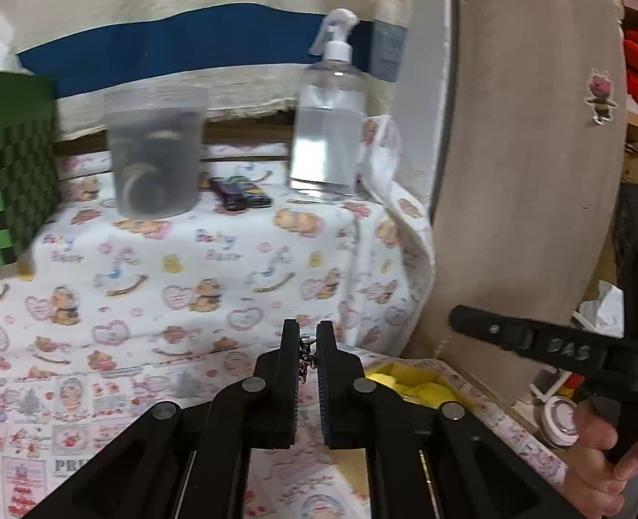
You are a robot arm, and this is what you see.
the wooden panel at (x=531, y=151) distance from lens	20.7 cm
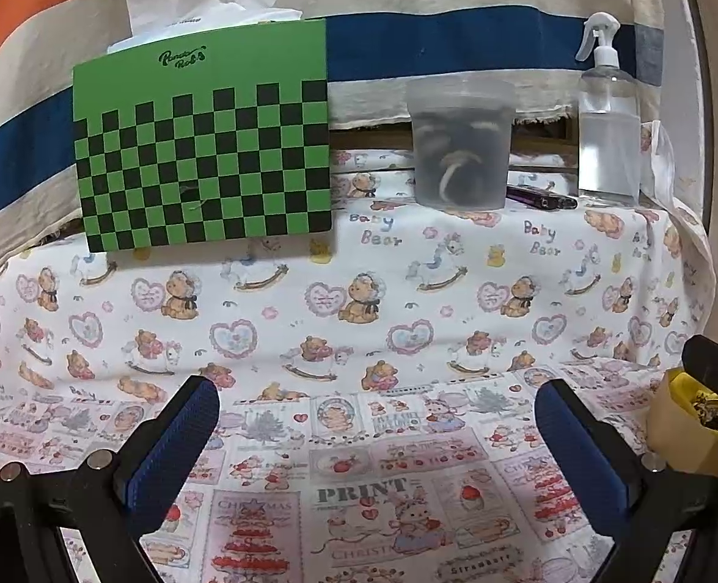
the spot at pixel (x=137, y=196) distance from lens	20.1 cm
